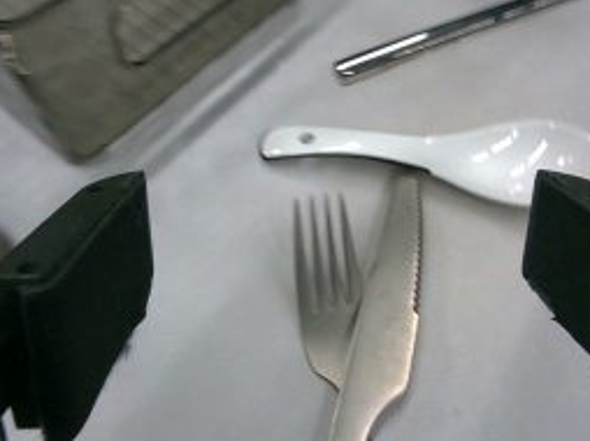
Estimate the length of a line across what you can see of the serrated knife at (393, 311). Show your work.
Actual size ≈ 1.9 cm
Opposite edges: (363, 304), (417, 317)
Size in pixels = √((417 - 363)² + (317 - 304)²) = 56 px
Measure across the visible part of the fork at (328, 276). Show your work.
Actual size ≈ 7.1 cm
Opposite edges: (325, 196), (333, 383)
Size in pixels = √((333 - 325)² + (383 - 196)²) = 187 px
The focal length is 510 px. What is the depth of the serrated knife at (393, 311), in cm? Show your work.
Distance from the camera = focal length · actual size / size in pixels = 510 · 1.9 / 56 = 17.3 cm
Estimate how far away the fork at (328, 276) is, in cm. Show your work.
Distance from the camera = focal length · actual size / size in pixels = 510 · 7.1 / 187 = 19.4 cm
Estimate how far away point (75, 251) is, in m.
0.069
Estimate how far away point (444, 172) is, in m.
0.205
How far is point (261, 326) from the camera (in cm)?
17.6
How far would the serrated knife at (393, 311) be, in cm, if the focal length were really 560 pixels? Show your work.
Distance from the camera = focal length · actual size / size in pixels = 560 · 1.9 / 56 = 19.0 cm
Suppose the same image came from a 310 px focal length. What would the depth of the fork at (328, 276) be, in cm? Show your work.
Distance from the camera = focal length · actual size / size in pixels = 310 · 7.1 / 187 = 11.8 cm
